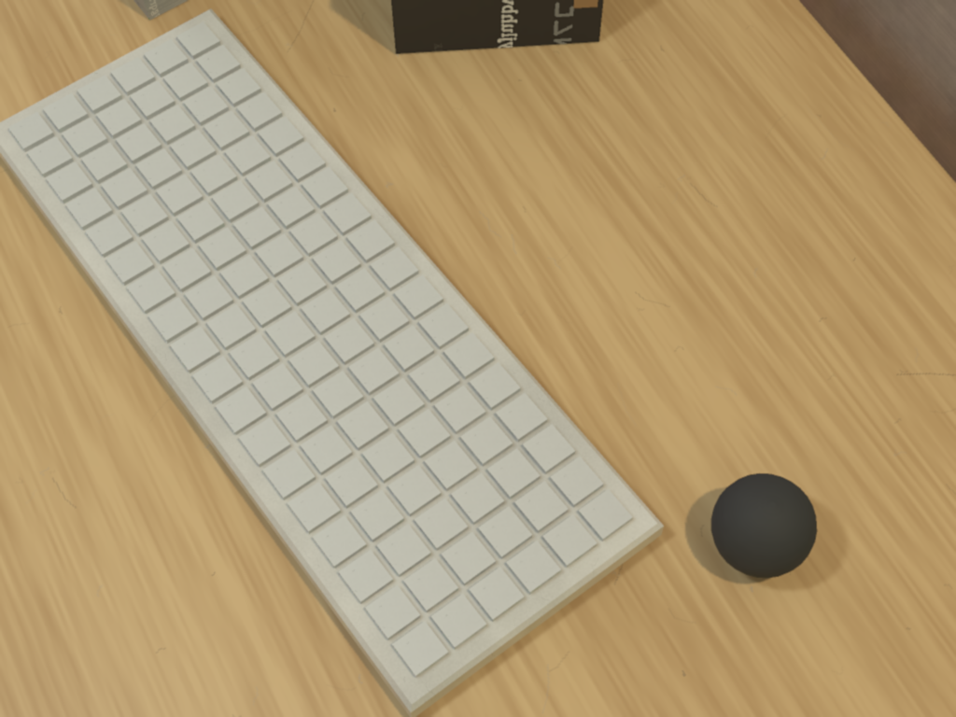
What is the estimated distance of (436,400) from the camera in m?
0.621

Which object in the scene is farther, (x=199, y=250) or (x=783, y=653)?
(x=199, y=250)

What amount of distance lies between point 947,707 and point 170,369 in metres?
0.356

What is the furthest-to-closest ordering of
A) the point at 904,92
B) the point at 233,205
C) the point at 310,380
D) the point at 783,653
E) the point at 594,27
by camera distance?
the point at 904,92 > the point at 594,27 > the point at 233,205 > the point at 310,380 > the point at 783,653

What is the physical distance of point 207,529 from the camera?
60.8cm

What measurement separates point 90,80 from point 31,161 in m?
0.054

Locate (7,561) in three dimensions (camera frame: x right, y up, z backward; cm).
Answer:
(-19.9, -8.6, -60.2)

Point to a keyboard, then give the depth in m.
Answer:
[325,358], 0.628 m

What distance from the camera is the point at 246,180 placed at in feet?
2.222

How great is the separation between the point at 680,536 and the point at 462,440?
101 mm

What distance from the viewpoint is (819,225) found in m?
0.680

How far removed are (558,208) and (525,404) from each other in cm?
11.7

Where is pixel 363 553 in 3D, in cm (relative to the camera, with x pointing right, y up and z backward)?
(-4.7, -8.0, -58.7)

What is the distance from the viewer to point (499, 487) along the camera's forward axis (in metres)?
0.601

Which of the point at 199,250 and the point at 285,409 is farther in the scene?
the point at 199,250

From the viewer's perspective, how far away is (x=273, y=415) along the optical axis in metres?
0.618

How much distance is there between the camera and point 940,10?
1154mm

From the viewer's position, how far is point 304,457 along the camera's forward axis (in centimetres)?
60.8
